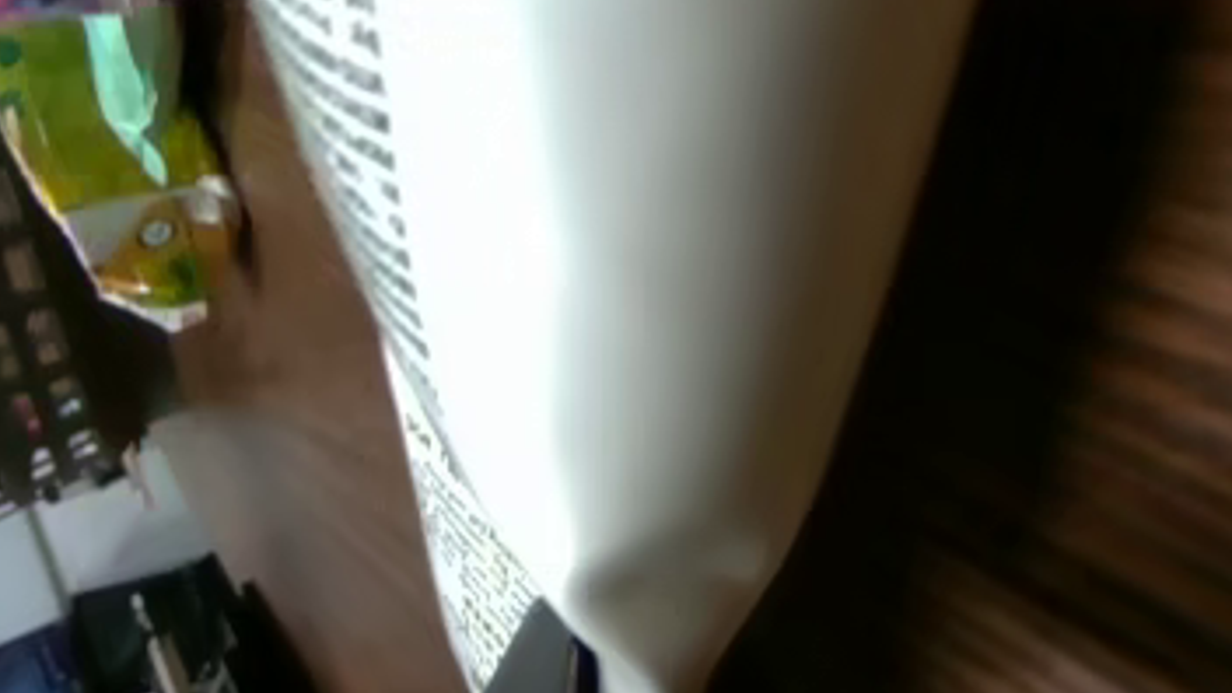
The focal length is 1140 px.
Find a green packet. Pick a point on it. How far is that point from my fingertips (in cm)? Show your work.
Where the fingertips would meet: at (631, 656), depth ≈ 9.5 cm
Green packet: at (110, 152), depth ≈ 30.7 cm
Ahead = object depth - fingertip depth = 30.7 - 9.5 = 21.2 cm
Right of the fingertips ≈ -14.2 cm
Down from the fingertips ≈ -5.9 cm
Distance = √(ahead² + right² + down²) = √(21.2² + (-14.2)² + (-5.9)²) = 26.2 cm
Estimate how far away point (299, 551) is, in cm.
39.9
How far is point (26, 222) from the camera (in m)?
0.552
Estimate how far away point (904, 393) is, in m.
0.099
